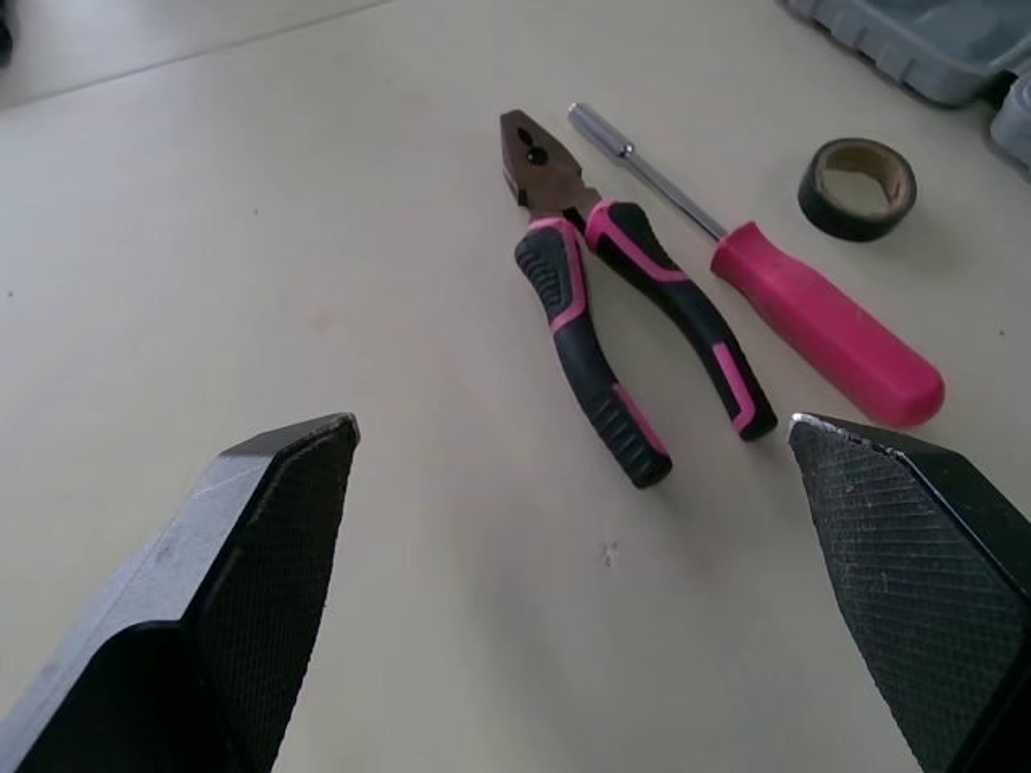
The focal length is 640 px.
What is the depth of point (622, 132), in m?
0.265
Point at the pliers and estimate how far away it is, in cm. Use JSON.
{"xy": [556, 210], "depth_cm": 23.4}
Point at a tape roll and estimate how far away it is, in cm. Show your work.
Position in the image: (840, 213)
Edge pixels: (809, 166), (906, 214)
Apparent size = √((906 − 809)² + (214 − 166)²) = 108 px
Real size ≈ 3.9 cm
Distance from the camera = focal length × real size ÷ apparent size = 640 × 3.9 ÷ 108 = 23.1 cm
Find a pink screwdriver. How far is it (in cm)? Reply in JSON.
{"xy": [823, 322], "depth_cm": 20.6}
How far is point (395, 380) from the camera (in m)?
0.212
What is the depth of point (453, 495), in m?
0.194
